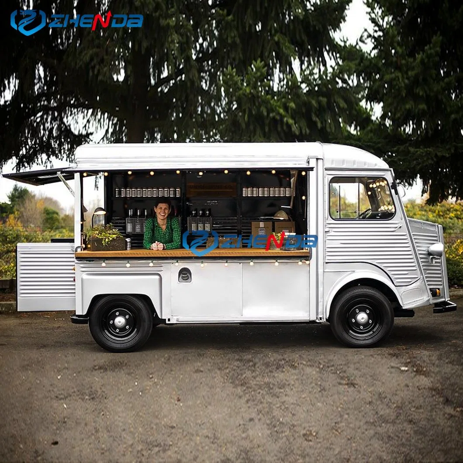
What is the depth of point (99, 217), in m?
9.285
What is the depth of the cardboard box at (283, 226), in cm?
987.5
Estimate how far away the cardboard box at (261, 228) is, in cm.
1010.9
